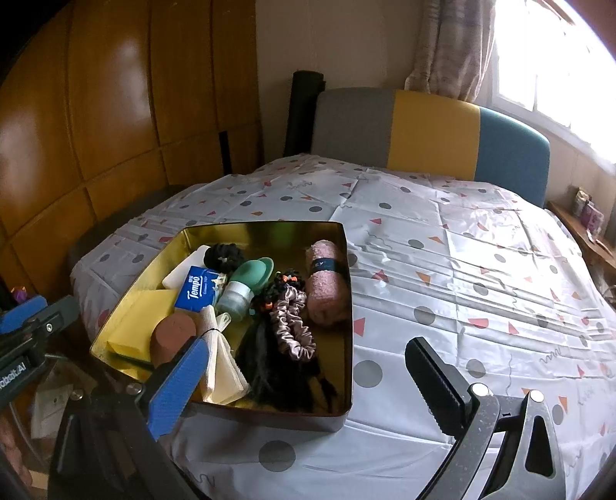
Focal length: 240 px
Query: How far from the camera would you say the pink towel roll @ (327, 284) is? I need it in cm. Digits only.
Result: 25.5
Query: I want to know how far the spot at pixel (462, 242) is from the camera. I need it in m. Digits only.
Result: 0.403
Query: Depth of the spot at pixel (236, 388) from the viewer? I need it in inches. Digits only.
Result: 7.2
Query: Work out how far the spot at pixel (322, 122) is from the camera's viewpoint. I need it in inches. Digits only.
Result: 37.7
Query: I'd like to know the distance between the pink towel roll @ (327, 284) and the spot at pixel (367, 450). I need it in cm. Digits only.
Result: 17.4
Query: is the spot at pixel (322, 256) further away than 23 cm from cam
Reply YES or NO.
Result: YES.
